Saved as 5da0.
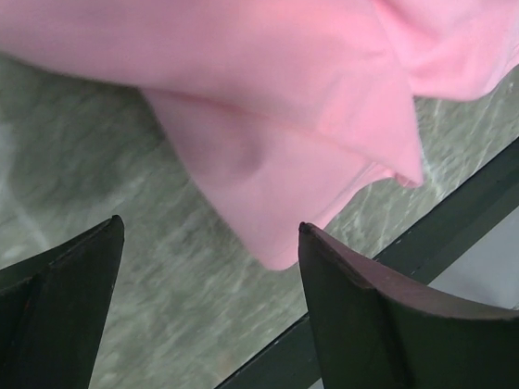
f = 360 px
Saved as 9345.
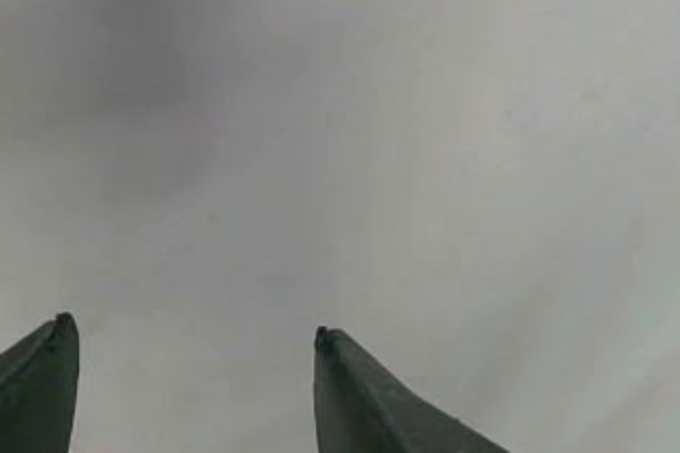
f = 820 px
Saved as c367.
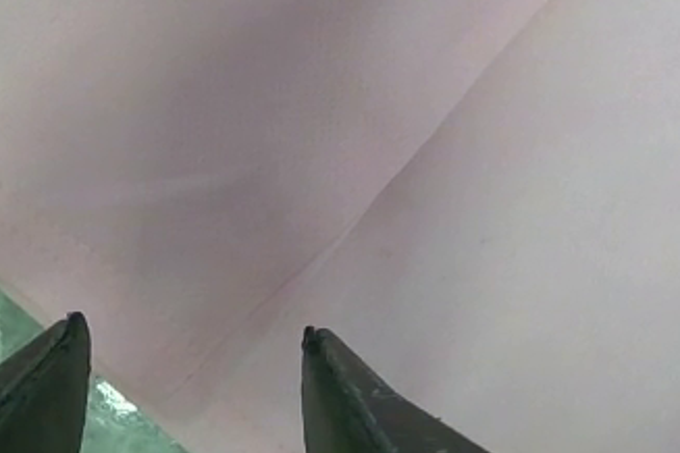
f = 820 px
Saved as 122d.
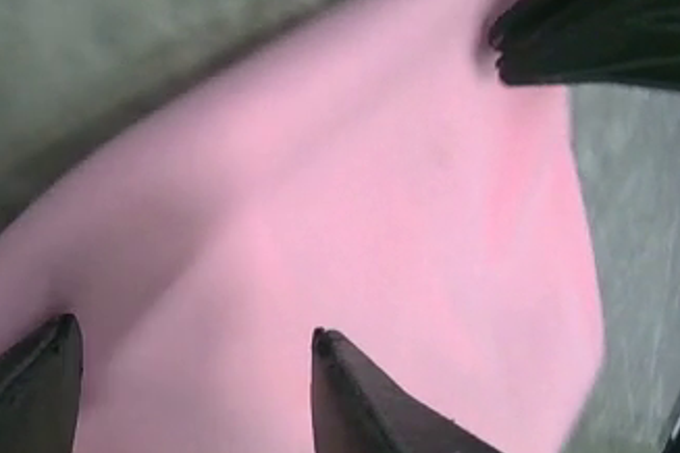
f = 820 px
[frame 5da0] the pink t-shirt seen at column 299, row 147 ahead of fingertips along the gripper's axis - 4.7 centimeters
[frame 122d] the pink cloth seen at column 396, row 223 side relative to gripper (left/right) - Right
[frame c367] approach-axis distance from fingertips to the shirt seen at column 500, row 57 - 7.1 centimeters
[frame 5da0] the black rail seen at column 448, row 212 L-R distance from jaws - 21.1 centimeters to the right
